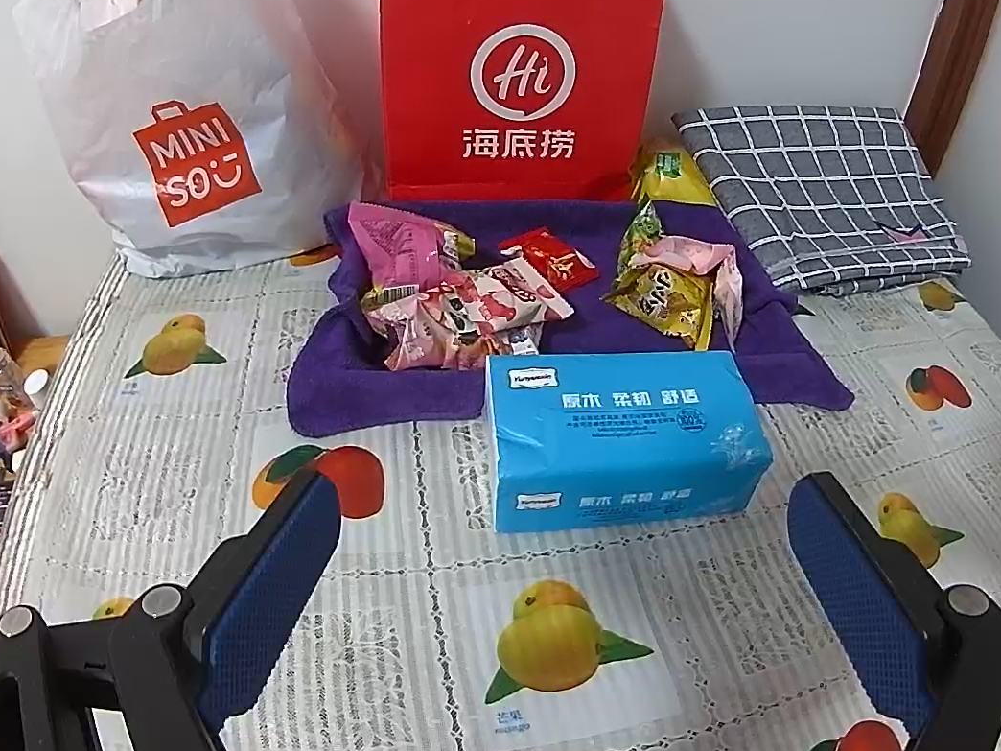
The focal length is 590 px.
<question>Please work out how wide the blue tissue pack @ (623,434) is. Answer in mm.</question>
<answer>99</answer>
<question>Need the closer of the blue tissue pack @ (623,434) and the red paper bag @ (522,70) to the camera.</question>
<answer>blue tissue pack</answer>
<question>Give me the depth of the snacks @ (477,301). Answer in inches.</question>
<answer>15.2</answer>
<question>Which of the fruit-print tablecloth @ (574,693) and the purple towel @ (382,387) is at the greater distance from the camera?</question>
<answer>purple towel</answer>
